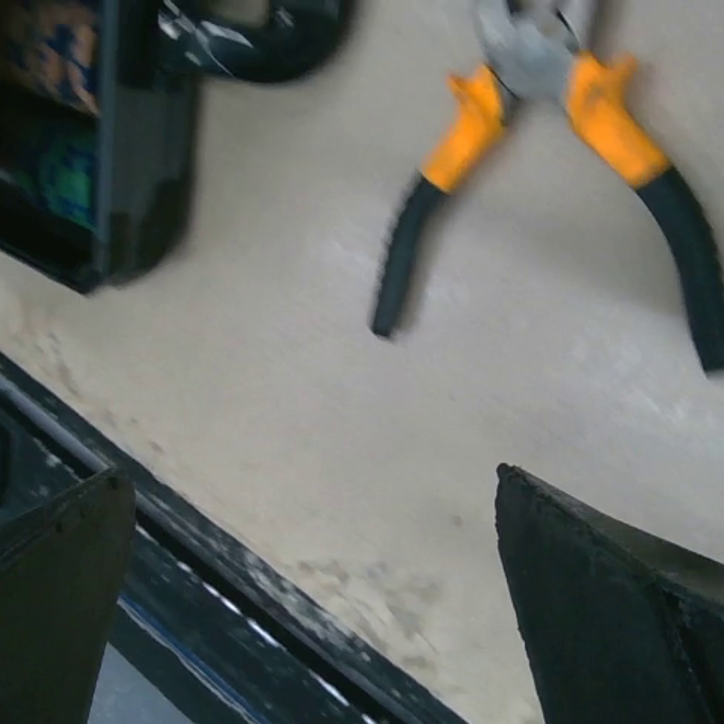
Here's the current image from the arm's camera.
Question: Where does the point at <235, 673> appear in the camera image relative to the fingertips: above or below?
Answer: below

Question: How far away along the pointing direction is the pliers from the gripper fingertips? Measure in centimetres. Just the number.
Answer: 10.2

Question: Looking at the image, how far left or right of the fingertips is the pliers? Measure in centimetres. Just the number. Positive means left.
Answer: -6.3

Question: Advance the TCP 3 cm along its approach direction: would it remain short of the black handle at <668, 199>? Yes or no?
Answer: yes

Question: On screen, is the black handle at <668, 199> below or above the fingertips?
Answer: above

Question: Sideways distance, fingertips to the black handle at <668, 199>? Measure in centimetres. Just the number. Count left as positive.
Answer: -9.4

